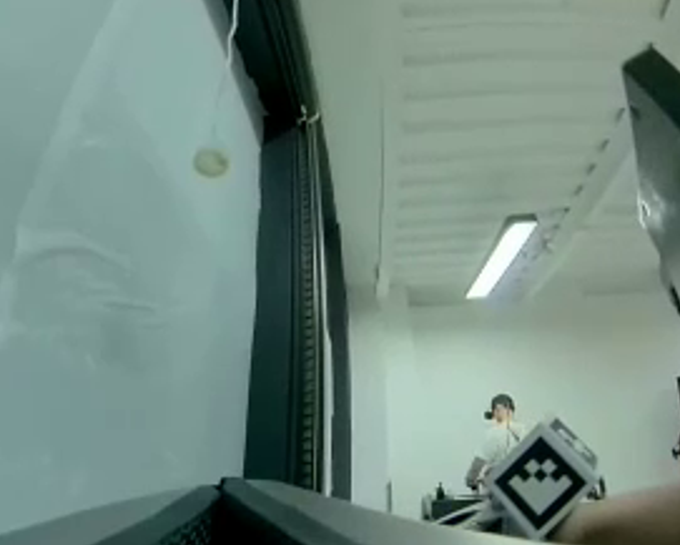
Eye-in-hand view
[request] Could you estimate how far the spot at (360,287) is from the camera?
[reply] 3.43 metres
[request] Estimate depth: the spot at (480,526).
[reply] 0.28 metres
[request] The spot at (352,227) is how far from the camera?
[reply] 2.71 metres
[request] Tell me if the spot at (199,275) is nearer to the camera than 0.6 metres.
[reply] yes
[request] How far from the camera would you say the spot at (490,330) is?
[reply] 3.59 metres
